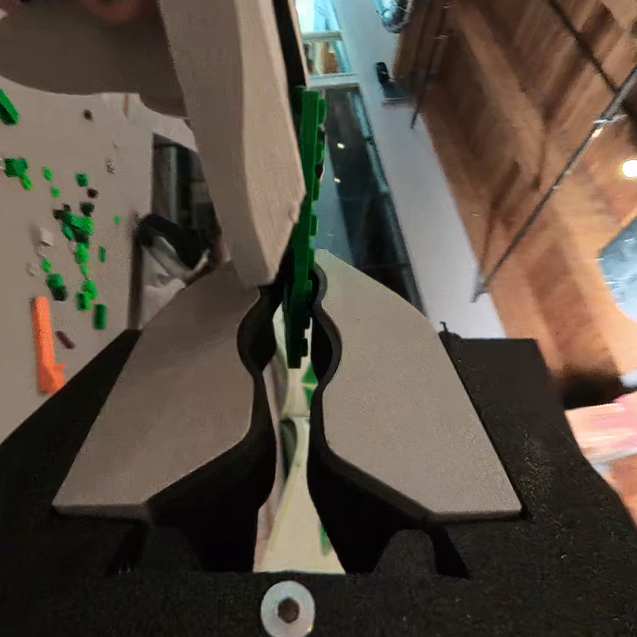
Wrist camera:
What distance separates the spot at pixel (121, 37) from the camera (cm)? Use a full sentence. The scene depth at the spot at pixel (121, 37) is 8.2 cm.
Is the spot at pixel (483, 412) or is the spot at pixel (561, 302) the farther one from the camera? Use a full sentence. Comparing how far the spot at pixel (483, 412) and the spot at pixel (561, 302) are from the camera, the farther is the spot at pixel (561, 302).
does the spot at pixel (370, 346) sit further than 4.7 cm away from the lens
Answer yes or no. Yes
Checking: how far is the spot at pixel (425, 510) from my camera right now (cm)? Use a full sentence. The distance from the camera to the spot at pixel (425, 510) is 6.6 cm.
the spot at pixel (305, 600) further from lens than the spot at pixel (258, 553)
Answer yes or no. No
Distance, the spot at pixel (258, 553) to the spot at pixel (305, 600) (cm)? Use a full sentence. Going straight from the spot at pixel (258, 553) to the spot at pixel (305, 600) covers 56.0 cm.
Checking: how far is the spot at pixel (425, 510) from the spot at pixel (370, 346) (cm)? Use a full sentence. The distance of the spot at pixel (425, 510) from the spot at pixel (370, 346) is about 3.3 cm.
